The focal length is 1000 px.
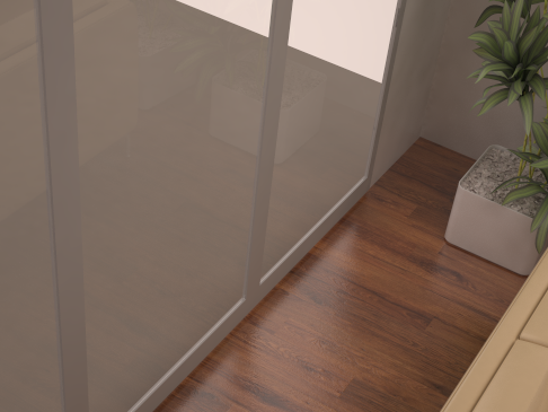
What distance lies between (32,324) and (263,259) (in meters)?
1.39

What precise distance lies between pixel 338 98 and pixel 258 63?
779 millimetres

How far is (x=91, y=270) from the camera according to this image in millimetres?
2767

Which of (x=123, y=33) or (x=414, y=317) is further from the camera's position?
(x=414, y=317)

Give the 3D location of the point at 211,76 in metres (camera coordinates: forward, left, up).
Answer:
(2.92, 0.18, 0.37)

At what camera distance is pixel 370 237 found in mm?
4422

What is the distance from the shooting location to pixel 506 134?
4.82 m

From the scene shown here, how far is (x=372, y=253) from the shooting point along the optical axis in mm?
4337

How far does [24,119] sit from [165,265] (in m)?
1.00

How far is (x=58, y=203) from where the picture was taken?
249 cm

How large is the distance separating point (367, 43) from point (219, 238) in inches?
41.0

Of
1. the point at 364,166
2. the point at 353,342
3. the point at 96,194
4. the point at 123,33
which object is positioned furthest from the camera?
the point at 364,166

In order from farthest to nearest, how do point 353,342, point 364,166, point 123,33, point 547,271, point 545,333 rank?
1. point 364,166
2. point 353,342
3. point 547,271
4. point 545,333
5. point 123,33

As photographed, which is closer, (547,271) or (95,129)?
(95,129)

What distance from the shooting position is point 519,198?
4057 millimetres

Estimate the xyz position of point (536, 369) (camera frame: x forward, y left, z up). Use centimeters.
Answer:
(271, -73, -45)

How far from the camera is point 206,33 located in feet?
9.19

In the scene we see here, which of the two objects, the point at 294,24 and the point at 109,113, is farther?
the point at 294,24

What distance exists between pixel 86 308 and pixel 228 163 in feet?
2.34

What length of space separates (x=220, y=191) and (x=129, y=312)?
511 mm

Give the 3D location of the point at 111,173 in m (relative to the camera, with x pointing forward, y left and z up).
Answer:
(2.66, 0.43, 0.08)

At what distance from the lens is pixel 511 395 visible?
263 centimetres

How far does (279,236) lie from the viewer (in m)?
3.91
